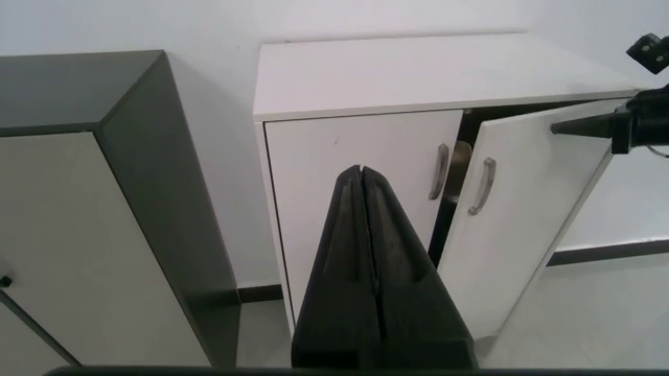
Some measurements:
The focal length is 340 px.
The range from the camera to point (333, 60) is 0.51 metres.
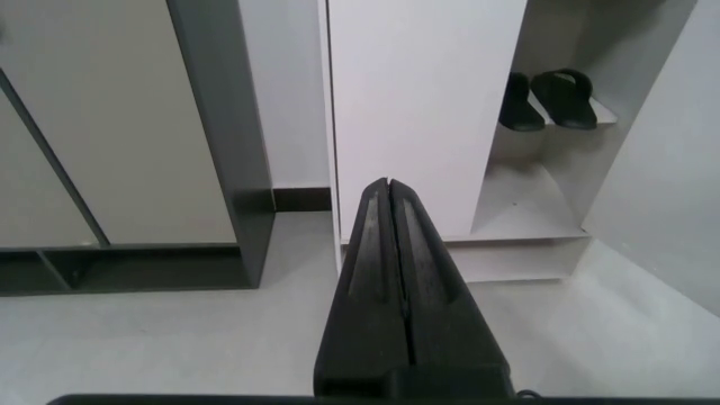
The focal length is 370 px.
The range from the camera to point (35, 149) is 0.54 metres.
